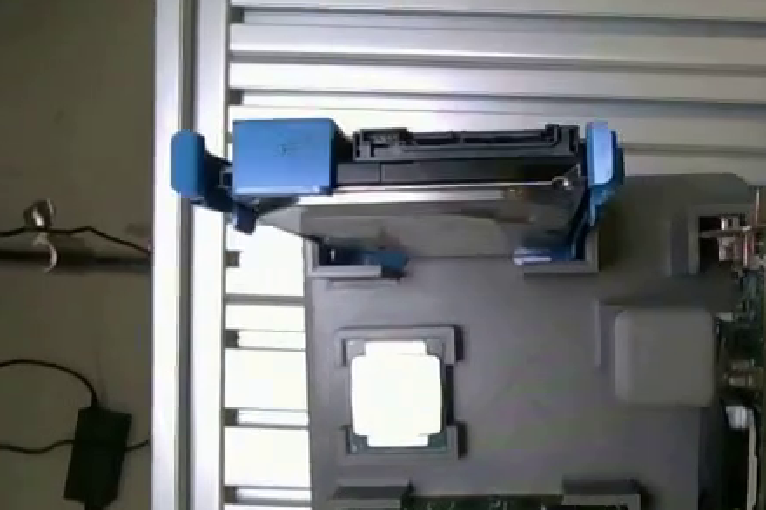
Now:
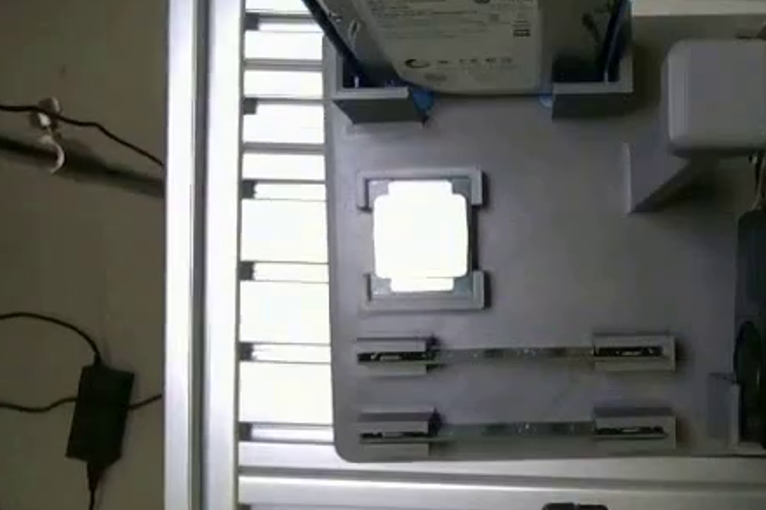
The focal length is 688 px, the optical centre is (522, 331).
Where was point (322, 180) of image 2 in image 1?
[302, 330]
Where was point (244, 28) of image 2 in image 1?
hidden
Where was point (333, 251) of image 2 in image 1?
[312, 399]
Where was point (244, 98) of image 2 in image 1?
[227, 252]
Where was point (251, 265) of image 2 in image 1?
[234, 411]
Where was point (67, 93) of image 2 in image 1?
[64, 138]
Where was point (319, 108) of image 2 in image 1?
[299, 261]
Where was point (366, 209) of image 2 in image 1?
[344, 366]
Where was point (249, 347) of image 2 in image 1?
[233, 491]
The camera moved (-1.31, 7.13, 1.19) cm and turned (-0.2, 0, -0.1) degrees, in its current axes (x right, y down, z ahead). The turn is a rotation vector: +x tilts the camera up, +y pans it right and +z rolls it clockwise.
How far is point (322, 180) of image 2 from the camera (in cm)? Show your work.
Match in image 1: (302, 330)
Lens distortion: small
Corrected for the turn = (302, 330) rotated by (0.2, 0, 0.1) degrees = (302, 327)
Shift in y = 327 − 180 = 147 px
Pixels from centre = 327 − 331 = -4 px
Depth = (focal length × move down − pixels from centre × move ahead) ÷ shift = (688 × 7.13 − (-4) × 1.19) ÷ 147 = (4905.44 − (-4.76)) ÷ 147 = 4910.2 ÷ 147 = 33.4 cm
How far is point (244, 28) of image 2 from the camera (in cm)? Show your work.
Match in image 1: hidden, so can't triangulate
Estimated depth ≈ 33.1 cm
